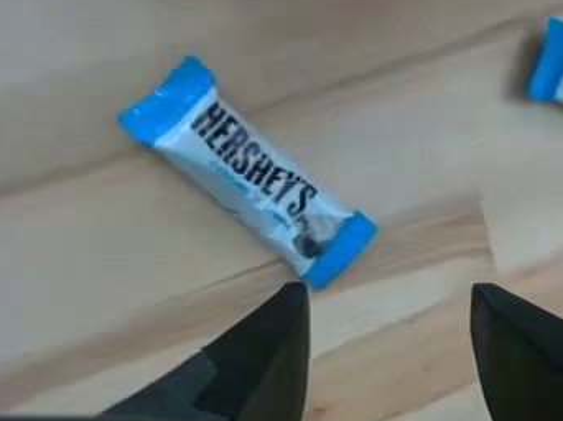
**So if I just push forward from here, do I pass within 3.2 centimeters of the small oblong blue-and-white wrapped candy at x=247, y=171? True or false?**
False

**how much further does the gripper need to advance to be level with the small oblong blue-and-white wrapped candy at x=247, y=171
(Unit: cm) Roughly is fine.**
8 centimeters

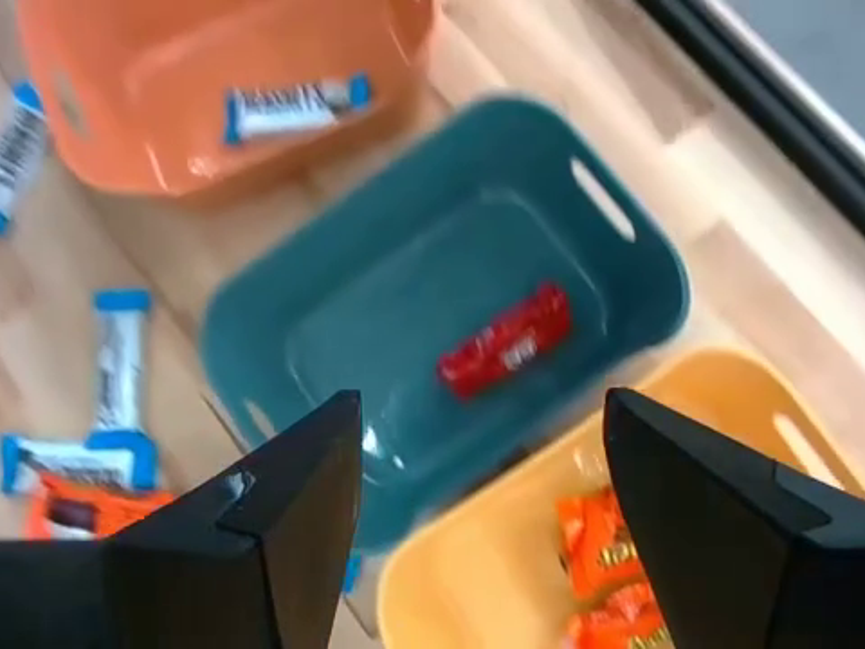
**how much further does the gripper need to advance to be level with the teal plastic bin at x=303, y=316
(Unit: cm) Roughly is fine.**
22 centimeters

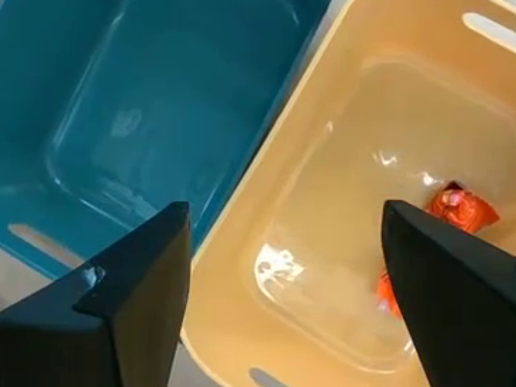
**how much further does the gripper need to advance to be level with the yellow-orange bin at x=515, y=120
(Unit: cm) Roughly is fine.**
15 centimeters

